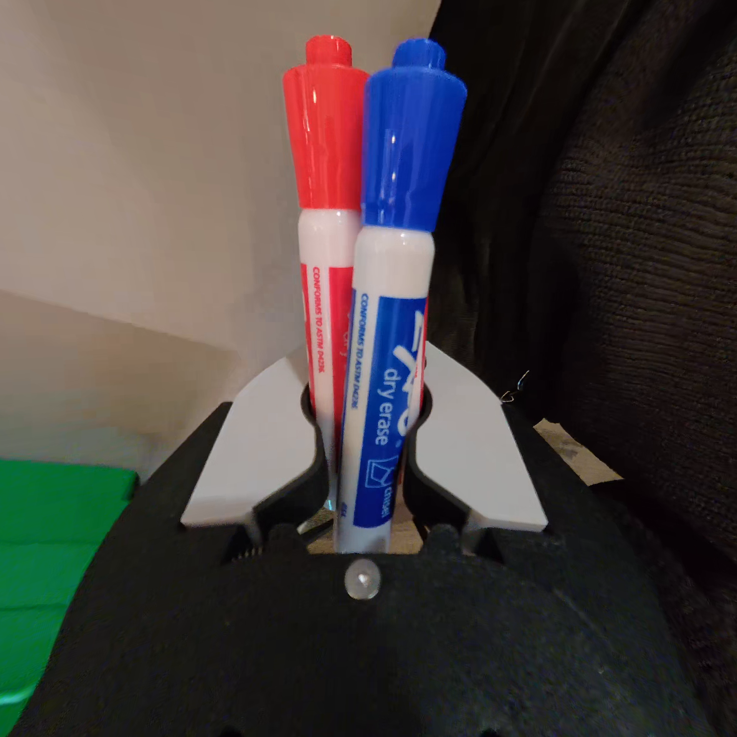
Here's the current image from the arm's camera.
From where the camera is, is the spot at (348, 400) the more distant one compared to the spot at (96, 432)?
[A] Yes
[B] No
[B]

Along the optical axis, what's the offset from the spot at (395, 431) to the spot at (483, 182)?
[A] 27.5cm
[B] 15.2cm
[B]

delta depth the spot at (503, 193) vs the spot at (17, 229)?
[A] 7.1cm
[B] 10.2cm
[C] 5.0cm
[B]

What distance is there between the spot at (17, 229) and the spot at (348, 400)?
[A] 7.1cm
[B] 69.9cm
[C] 15.3cm
[D] 32.7cm
[C]

Roughly how far is the spot at (96, 432) from the spot at (483, 182) in the actual scene?
[A] 29.4cm
[B] 19.6cm
[A]

Please tell me the depth of the spot at (562, 341) as seen from the camera.
[A] 37.0cm
[B] 21.3cm
[C] 64.6cm
[D] 12.2cm
[B]

